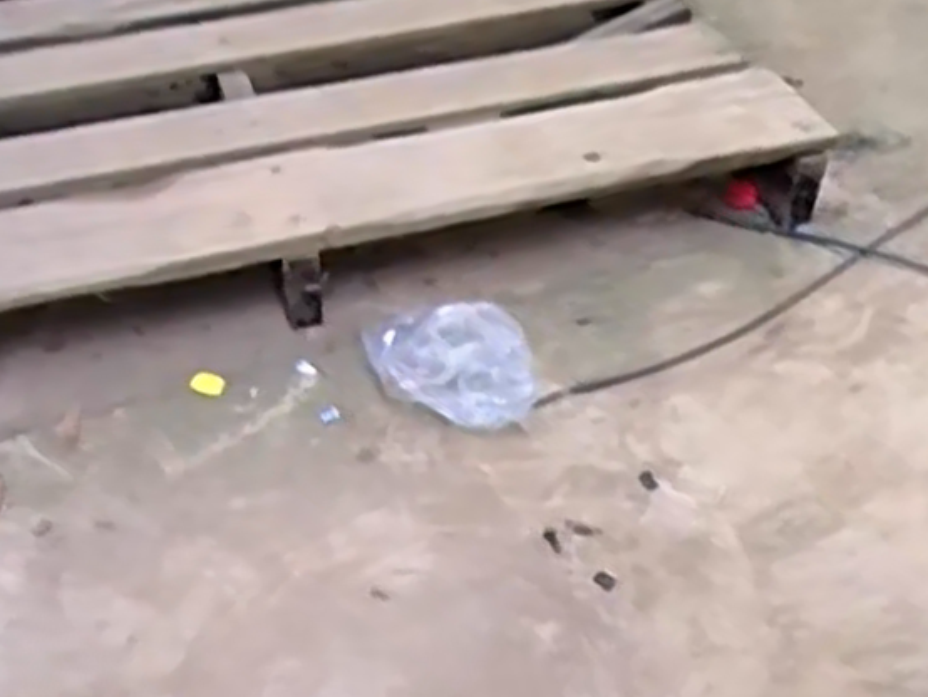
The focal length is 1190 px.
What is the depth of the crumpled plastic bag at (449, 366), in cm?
109.4
